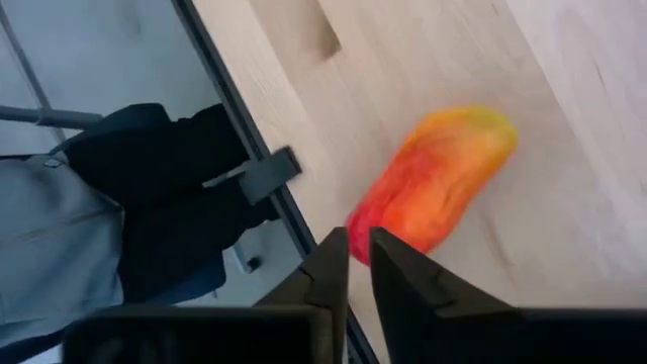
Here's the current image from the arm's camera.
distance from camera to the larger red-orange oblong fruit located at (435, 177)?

0.173 metres

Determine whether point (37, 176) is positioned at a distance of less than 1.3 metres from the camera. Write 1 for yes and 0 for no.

1

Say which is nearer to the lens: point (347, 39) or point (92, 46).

Point (347, 39)

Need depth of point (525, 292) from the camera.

0.208 metres

